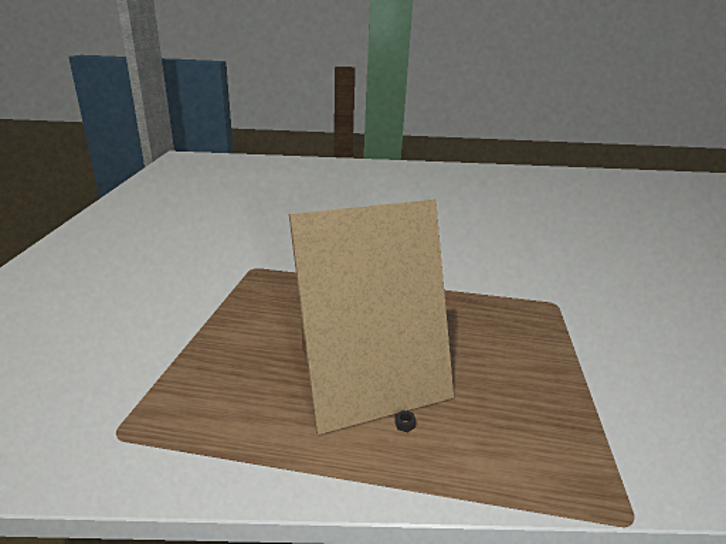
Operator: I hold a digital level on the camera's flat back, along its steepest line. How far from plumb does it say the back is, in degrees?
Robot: 27
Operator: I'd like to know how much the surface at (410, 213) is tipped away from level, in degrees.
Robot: 67
